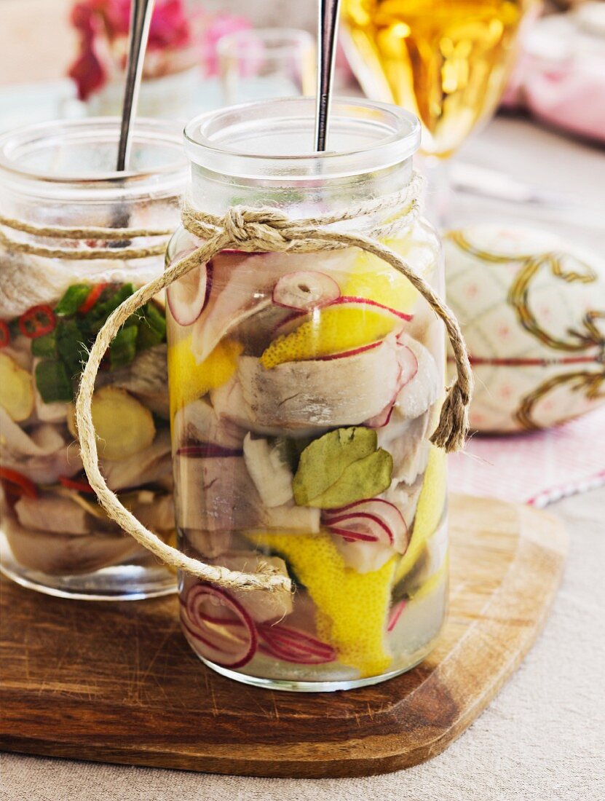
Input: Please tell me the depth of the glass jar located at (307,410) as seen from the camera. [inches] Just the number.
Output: 18.5
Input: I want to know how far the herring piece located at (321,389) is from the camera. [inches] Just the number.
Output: 18.5
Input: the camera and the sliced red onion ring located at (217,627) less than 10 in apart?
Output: No.
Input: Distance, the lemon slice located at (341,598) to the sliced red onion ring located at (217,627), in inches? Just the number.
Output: 1.8
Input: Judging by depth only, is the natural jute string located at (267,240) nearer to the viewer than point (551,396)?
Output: Yes.
